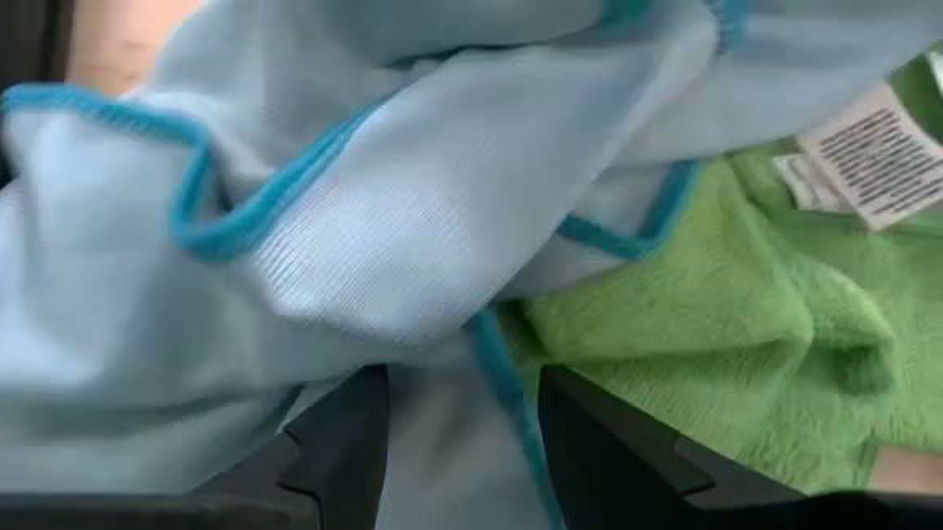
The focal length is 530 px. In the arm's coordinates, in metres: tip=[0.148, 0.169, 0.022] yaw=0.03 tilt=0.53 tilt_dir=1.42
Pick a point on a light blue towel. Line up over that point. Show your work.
Light blue towel: at (386, 214)
Where the gripper would land: (464, 392)
Error right in the picture ≈ -0.018 m
Error up in the picture ≈ 0.031 m
Picture right, in the arm's axes = (cos(yaw), sin(yaw)) = (cos(0.03), sin(0.03)) = (1.000, 0.030)
Picture up, in the arm's axes = (-sin(yaw), cos(yaw)) = (-0.030, 1.000)
Move = error right × picture right + error up × picture up = -0.018 × (1.000, 0.030) + 0.031 × (-0.030, 1.000) = (-0.019, 0.030) m
Target = tip + move = (0.148, 0.169) + (-0.019, 0.030) = (0.129, 0.199) m
Distance to move = √((-0.019)² + 0.030²) = 0.036 m
Lined up already (within 0.02 m)? 0.036 ≥ 0.02, so no
